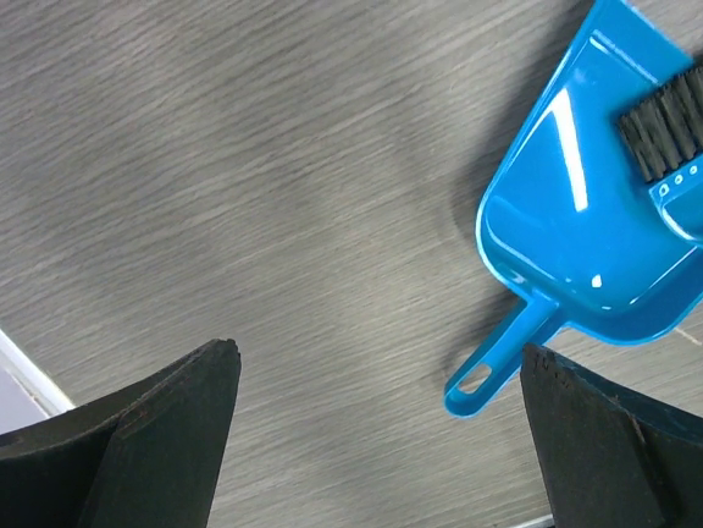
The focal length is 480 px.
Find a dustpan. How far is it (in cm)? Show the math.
Position in the image: (574, 235)
Edge pixels: (492, 181), (697, 302)
Size in the image = sqrt((697 - 492)^2 + (302 - 181)^2) = 238 px
True size: about 11.1 cm
Distance = focal length * true size / size in the image = 480 * 11.1 / 238 = 22.4 cm
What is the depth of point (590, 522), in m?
0.097
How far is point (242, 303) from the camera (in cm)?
23.7
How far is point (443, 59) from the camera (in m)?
0.191
